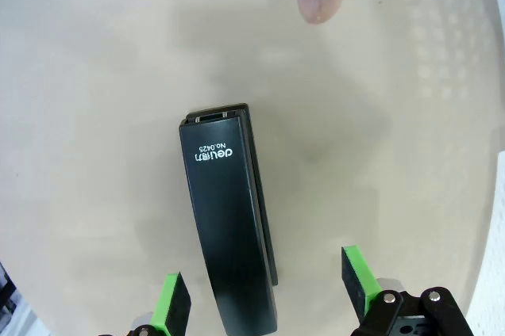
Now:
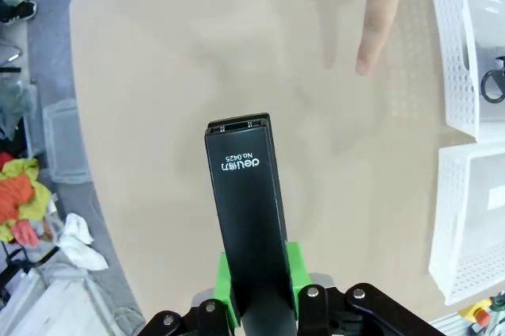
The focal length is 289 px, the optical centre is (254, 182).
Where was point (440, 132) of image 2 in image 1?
[501, 125]
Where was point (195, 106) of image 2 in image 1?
[56, 124]
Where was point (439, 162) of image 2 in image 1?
[498, 176]
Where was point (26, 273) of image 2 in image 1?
hidden
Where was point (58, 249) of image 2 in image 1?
hidden
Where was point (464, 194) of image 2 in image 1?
out of view
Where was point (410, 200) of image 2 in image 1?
[449, 239]
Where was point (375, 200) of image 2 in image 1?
[392, 250]
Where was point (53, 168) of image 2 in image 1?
hidden
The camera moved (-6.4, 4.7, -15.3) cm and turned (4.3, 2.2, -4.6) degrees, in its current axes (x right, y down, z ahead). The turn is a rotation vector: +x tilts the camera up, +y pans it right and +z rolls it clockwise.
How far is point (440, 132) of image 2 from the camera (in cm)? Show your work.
Same point in image 1: (501, 125)
Lens distortion: too large to triangulate
Depth ≈ 31.1 cm
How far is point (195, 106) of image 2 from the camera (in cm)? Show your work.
Same point in image 1: (56, 124)
Lens distortion: too large to triangulate
Depth ≈ 30.0 cm
